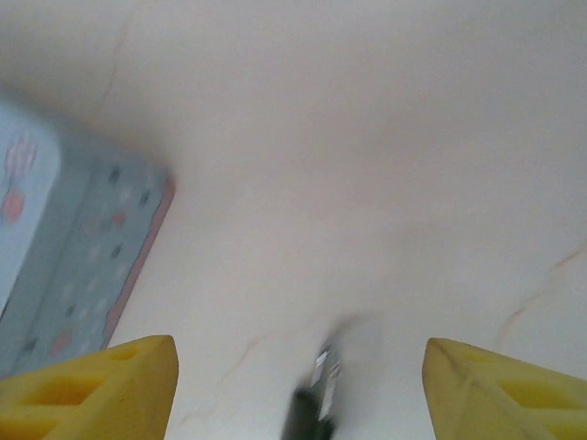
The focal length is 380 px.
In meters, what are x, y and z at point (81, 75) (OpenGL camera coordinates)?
(-0.134, 0.092, -0.238)

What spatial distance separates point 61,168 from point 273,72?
11.1 cm

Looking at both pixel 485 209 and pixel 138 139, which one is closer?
pixel 485 209

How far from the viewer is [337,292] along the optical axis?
180mm

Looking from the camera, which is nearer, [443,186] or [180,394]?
[443,186]

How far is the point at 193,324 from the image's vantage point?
20.2cm

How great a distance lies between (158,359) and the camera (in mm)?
83

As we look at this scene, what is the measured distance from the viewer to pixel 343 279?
180 millimetres

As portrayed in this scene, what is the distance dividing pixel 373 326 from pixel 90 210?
0.14m

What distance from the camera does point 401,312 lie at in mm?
171

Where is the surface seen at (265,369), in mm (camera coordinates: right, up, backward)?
(-14, -75, -188)

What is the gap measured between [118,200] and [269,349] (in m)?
0.10

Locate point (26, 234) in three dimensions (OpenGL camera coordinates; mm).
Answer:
(-102, -6, -143)

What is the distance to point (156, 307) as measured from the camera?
0.691 feet

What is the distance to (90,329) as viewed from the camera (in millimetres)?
199

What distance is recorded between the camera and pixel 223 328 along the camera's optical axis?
19.7cm

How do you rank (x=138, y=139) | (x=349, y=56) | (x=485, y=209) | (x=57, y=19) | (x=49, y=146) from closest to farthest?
1. (x=49, y=146)
2. (x=485, y=209)
3. (x=349, y=56)
4. (x=138, y=139)
5. (x=57, y=19)

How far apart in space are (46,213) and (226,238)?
0.269 feet

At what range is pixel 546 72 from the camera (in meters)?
0.16

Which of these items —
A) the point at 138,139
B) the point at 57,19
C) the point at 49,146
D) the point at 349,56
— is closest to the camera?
the point at 49,146

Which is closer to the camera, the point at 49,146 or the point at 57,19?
the point at 49,146

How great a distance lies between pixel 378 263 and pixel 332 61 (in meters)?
0.10
